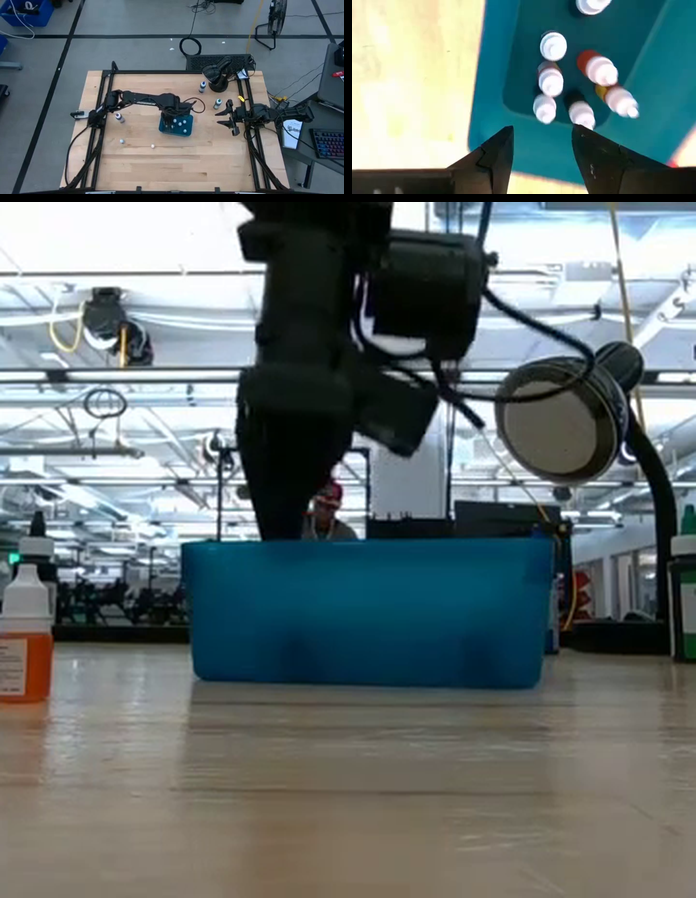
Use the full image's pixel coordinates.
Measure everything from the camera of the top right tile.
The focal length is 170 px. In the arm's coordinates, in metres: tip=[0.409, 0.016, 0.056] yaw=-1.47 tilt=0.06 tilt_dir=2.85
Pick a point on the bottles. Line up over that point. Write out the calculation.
Bottles: at (552, 81)
Where the gripper would land: (538, 102)
Error right in the picture ≈ 0.008 m
Error up in the picture ≈ 0.023 m
Picture right, in the arm's axes = (cos(yaw), sin(yaw)) = (cos(-1.47), sin(-1.47)) = (0.101, -0.995)
Picture up, in the arm's axes = (-sin(yaw), cos(yaw)) = (0.995, 0.101)
Move = error right · picture right + error up · picture up = 0.008 · (0.101, -0.995) + 0.023 · (0.995, 0.101) = (0.024, -0.006) m
Target = tip + move = (0.409, 0.016) + (0.024, -0.006) = (0.433, 0.010) m
Distance to move = √(0.024² + (-0.006)²) = 0.025 m
Already lined up (within 0.02 m)? 0.025 ≥ 0.02, so no
